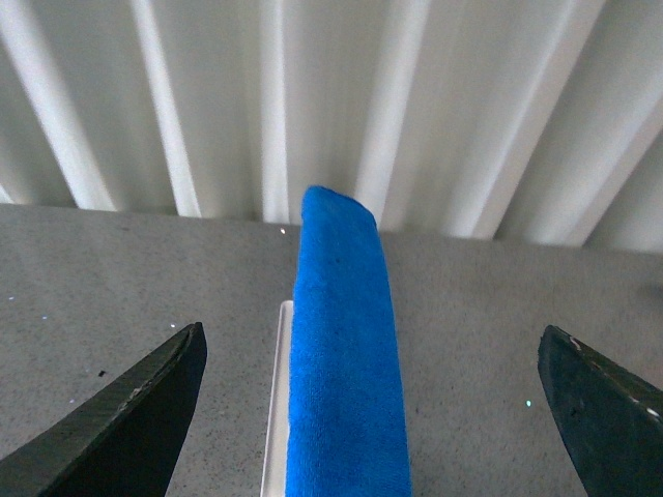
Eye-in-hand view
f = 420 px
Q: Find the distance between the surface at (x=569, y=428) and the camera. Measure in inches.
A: Maybe 3.5in.
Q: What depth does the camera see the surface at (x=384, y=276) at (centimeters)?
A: It's about 42.5cm away.
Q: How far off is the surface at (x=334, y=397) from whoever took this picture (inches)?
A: About 11.5in from the camera.
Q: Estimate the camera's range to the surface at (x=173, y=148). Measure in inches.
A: Looks like 22.1in.
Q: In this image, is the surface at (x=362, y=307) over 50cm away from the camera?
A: No.
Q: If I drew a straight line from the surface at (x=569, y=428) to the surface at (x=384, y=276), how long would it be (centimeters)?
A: ~33.7cm
